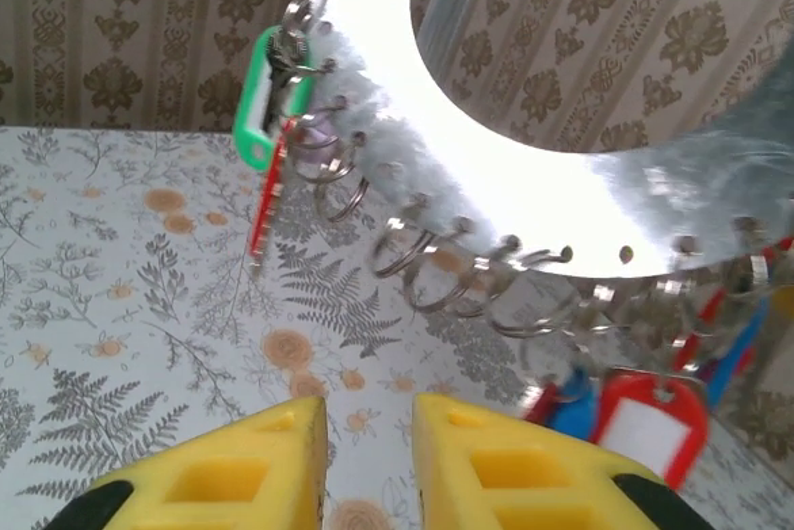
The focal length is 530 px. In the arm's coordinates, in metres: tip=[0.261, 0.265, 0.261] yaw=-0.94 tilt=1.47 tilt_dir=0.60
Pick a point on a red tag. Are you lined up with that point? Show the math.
Red tag: pixel (660, 431)
Where the gripper would land, going straight down: below the picture
Error right in the picture ≈ 0.065 m
Error up in the picture ≈ 0.009 m
Picture right, in the arm's axes = (cos(yaw), sin(yaw)) = (cos(-0.94), sin(-0.94)) = (0.590, -0.808)
Picture up, in the arm's axes = (-sin(yaw), cos(yaw)) = (0.808, 0.590)
Move = error right · picture right + error up · picture up = 0.065 · (0.590, -0.808) + 0.009 · (0.808, 0.590) = (0.046, -0.047) m
Goal = tip + move = (0.261, 0.265) + (0.046, -0.047) = (0.307, 0.218) m
Length of the move = √(0.046² + (-0.047)²) = 0.066 m
Lined up (within 0.02 m)? 0.066 ≥ 0.02, so no
